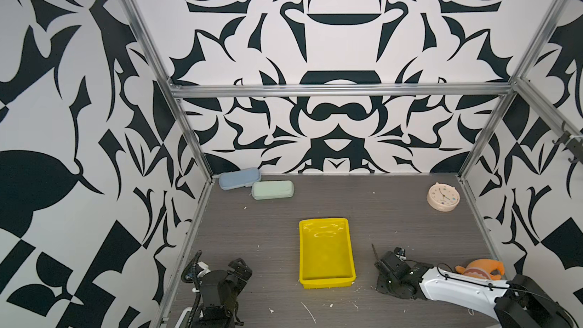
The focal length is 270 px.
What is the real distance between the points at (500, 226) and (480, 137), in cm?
37.2
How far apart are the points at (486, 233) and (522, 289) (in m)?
0.702
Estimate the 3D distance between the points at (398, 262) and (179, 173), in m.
0.880
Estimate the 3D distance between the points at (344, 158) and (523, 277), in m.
0.858
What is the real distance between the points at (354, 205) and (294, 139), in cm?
37.9
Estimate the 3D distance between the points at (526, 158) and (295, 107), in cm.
82.7
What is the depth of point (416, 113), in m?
1.058
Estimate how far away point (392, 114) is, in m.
1.054
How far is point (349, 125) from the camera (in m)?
1.094
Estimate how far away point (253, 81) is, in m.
0.945
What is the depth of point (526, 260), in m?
0.896
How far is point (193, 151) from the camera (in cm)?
113.5
